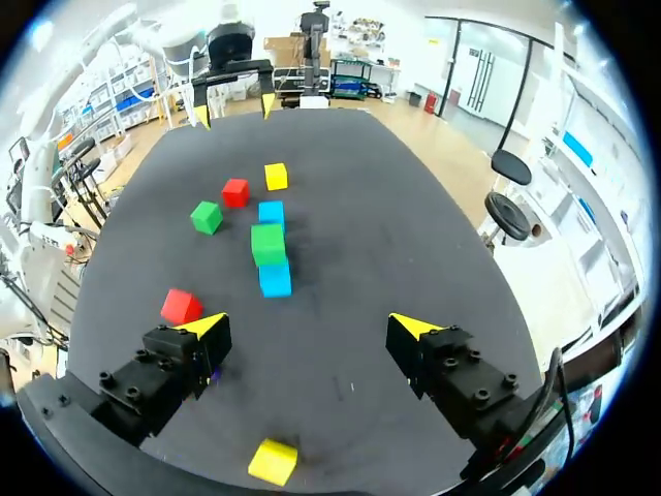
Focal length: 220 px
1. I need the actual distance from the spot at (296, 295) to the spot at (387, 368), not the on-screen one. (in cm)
12.2
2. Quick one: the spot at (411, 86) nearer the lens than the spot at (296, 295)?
No.
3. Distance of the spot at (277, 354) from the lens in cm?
18.4
